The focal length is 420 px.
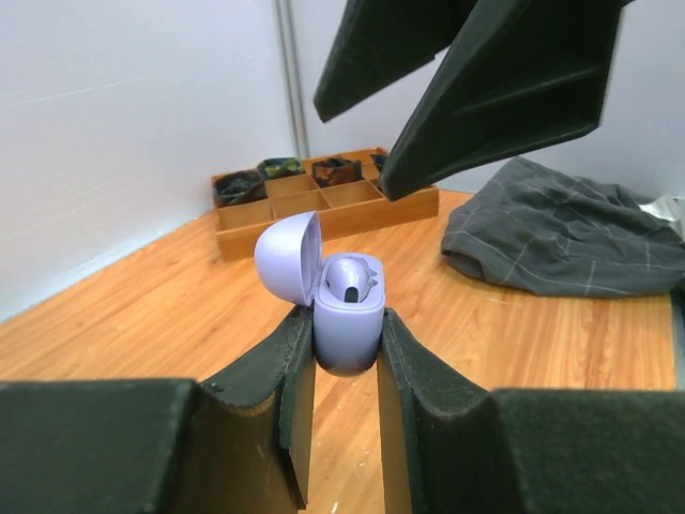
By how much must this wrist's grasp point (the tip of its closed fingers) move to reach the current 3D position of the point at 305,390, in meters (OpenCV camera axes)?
(-0.010, 0.015, -0.042)

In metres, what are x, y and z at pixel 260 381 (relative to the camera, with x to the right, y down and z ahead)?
(-0.017, 0.023, 0.079)

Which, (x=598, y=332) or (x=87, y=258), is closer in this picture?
(x=598, y=332)

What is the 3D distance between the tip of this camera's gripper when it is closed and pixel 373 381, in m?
0.268

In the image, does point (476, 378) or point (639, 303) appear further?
point (639, 303)

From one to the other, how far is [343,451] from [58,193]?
53.0 centimetres

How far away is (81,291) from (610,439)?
0.670 metres

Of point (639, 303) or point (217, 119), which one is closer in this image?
point (639, 303)

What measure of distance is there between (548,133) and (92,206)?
65.7 centimetres

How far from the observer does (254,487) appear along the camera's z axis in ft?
0.201

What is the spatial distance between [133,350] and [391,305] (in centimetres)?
29.5

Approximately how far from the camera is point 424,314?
476 mm

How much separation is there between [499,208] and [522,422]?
0.552 meters

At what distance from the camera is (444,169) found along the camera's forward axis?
0.160 meters

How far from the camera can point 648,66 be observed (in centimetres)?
60.2

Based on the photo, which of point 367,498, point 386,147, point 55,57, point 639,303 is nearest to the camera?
point 367,498

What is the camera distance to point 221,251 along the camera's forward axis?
0.599 meters

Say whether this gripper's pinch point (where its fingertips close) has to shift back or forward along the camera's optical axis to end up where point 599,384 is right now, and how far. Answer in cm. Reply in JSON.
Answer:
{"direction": "forward", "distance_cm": 22.2}

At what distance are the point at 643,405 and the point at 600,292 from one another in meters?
0.508

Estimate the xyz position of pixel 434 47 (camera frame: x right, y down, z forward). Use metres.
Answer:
(0.042, -0.104, 0.203)

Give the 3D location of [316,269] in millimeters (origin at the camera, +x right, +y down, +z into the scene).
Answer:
(-10, 3, 131)

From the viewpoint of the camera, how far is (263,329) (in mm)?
475

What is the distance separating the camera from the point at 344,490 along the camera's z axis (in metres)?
0.309

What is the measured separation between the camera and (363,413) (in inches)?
14.45

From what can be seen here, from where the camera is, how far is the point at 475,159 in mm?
159

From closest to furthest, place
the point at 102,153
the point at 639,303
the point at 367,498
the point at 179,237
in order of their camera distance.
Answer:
the point at 367,498 → the point at 639,303 → the point at 102,153 → the point at 179,237

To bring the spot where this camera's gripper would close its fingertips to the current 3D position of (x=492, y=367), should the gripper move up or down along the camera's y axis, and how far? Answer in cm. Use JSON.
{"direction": "down", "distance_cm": 8.4}
